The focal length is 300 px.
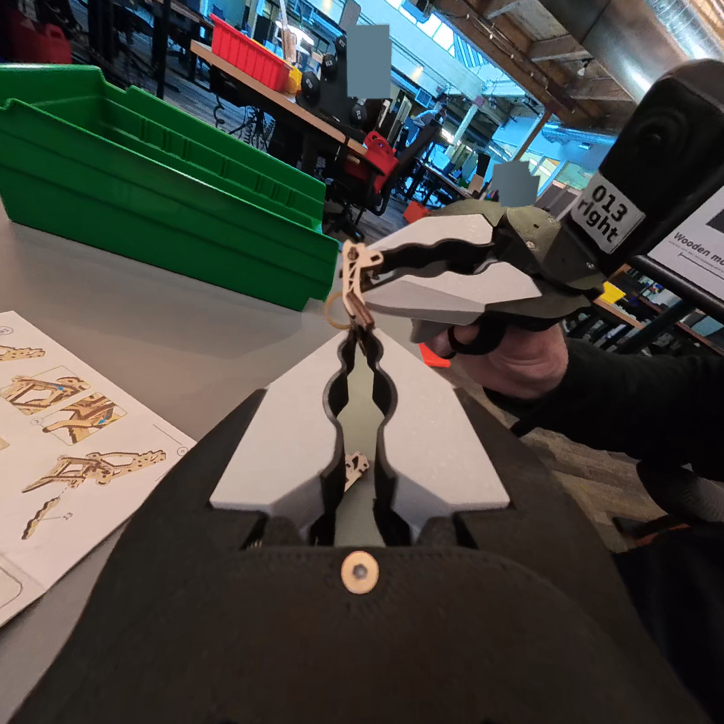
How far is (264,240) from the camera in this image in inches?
11.63

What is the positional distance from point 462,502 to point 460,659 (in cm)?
2.6

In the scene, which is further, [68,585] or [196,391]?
[196,391]

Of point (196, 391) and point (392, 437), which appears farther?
point (196, 391)

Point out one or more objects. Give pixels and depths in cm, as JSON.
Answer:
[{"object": "dark wooden pin", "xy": [362, 315], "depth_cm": 12.5}, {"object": "instruction sheet", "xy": [70, 450], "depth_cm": 16.8}]

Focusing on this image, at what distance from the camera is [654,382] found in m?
0.292

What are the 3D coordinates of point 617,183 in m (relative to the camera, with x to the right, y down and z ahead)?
(0.136, -0.095, 0.162)

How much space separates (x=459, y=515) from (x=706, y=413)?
376mm

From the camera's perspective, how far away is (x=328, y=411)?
0.087 metres

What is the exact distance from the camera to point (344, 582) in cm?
4.9

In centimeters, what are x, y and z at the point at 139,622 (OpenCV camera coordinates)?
(-3.2, 3.8, 4.4)

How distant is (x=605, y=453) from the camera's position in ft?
7.169

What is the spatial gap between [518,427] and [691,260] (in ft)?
1.347

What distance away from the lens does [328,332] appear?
36.7 centimetres

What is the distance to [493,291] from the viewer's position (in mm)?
154

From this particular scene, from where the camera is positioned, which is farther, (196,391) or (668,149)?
(196,391)

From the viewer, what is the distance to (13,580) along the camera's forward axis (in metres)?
0.127

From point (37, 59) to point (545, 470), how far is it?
3.608 meters
